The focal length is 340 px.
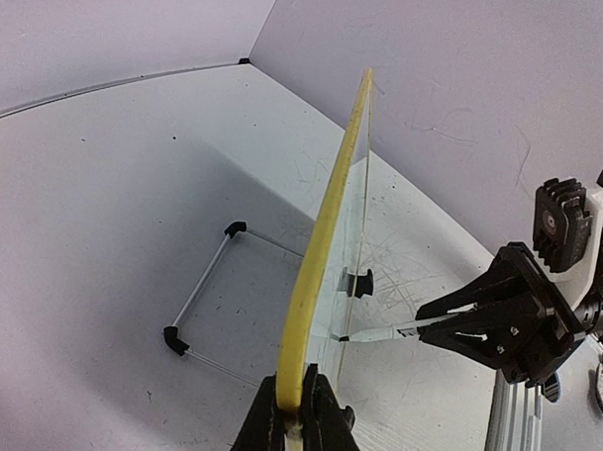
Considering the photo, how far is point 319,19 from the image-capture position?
631 millimetres

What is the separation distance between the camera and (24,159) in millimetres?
279

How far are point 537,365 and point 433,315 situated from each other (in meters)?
0.09

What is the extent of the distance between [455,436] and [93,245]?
420 millimetres

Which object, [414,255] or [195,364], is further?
[414,255]

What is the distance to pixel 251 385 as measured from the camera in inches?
10.07

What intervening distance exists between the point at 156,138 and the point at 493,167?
598 mm

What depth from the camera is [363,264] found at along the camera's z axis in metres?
0.42

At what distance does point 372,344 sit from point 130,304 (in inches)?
9.56

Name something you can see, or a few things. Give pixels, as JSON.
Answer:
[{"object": "wire stand", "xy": [173, 336]}]

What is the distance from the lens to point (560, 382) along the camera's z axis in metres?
0.44

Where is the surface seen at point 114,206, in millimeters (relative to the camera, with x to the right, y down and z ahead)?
(-189, -19, 306)

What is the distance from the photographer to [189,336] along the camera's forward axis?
26.0cm

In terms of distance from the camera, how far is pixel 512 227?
613mm

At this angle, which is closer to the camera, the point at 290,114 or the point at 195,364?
the point at 195,364

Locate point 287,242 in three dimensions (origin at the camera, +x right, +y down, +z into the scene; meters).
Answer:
(-0.016, 0.020, 0.385)

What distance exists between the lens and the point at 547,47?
1.447ft

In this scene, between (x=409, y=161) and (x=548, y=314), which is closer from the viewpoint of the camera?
(x=548, y=314)
